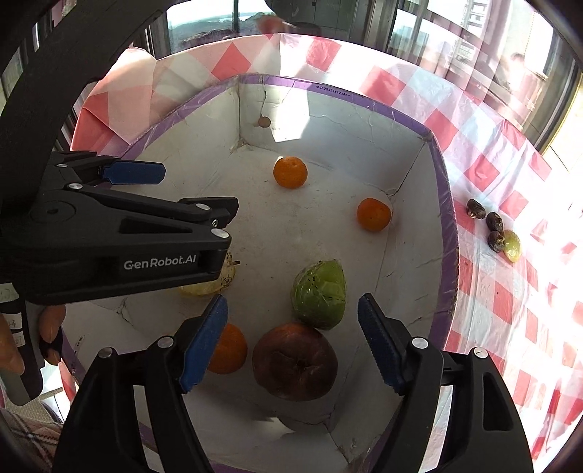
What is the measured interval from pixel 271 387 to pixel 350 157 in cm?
26.6

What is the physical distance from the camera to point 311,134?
0.875 feet

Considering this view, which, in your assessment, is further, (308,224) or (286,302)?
(308,224)

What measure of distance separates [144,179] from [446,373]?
0.219m

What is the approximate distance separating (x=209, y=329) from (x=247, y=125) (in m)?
0.281

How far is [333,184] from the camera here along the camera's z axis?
285 mm

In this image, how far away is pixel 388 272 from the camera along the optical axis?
0.209 meters

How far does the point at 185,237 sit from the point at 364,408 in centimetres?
14.6

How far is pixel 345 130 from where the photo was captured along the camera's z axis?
24.4cm

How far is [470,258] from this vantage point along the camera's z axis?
247mm

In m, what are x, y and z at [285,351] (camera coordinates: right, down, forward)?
(-0.005, 0.074, 0.138)

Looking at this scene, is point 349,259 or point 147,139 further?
point 349,259

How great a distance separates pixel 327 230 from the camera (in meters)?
0.251

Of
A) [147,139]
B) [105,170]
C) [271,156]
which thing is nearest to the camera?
[105,170]

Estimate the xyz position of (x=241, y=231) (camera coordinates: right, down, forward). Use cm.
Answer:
(-5.6, -1.1, 24.3)

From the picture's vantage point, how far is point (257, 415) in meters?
0.141

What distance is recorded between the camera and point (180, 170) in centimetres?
21.9

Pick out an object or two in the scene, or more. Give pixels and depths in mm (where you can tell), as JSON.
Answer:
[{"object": "tablecloth", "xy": [510, 309]}, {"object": "white box", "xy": [442, 203], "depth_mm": 144}, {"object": "wrapped green fruit", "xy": [320, 294], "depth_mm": 158}, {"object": "dark fruits", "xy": [492, 224]}]
